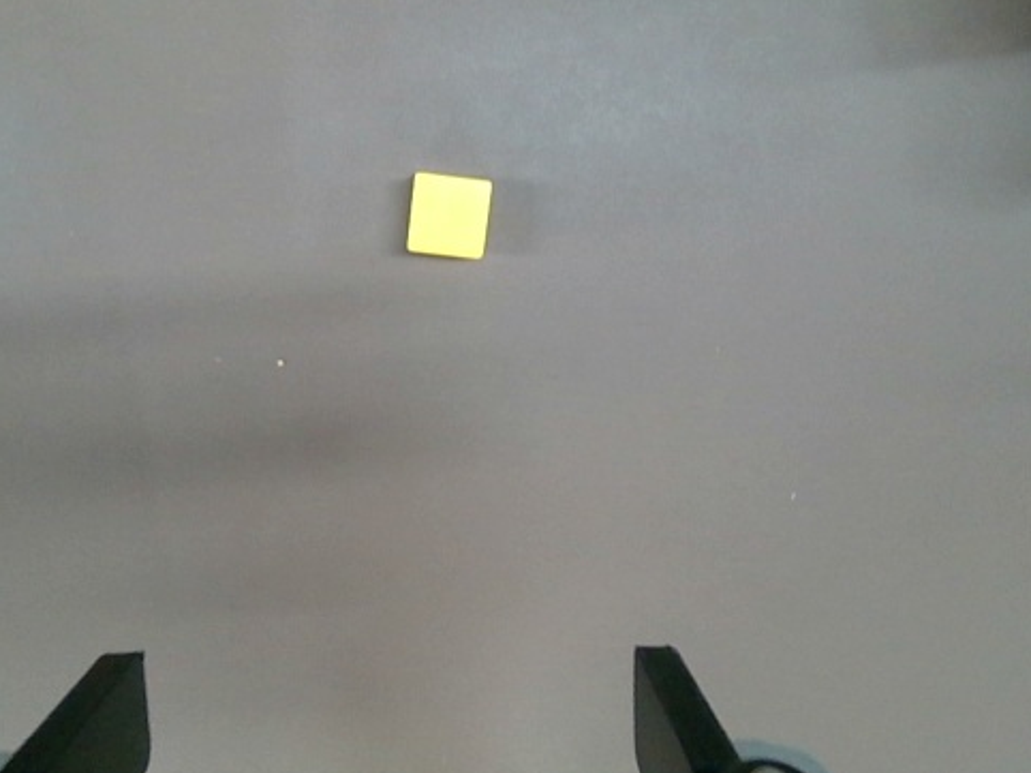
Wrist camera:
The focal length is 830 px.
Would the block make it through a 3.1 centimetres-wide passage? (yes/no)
no
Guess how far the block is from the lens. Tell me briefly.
Looking through the camera, the block is about 53 centimetres away.
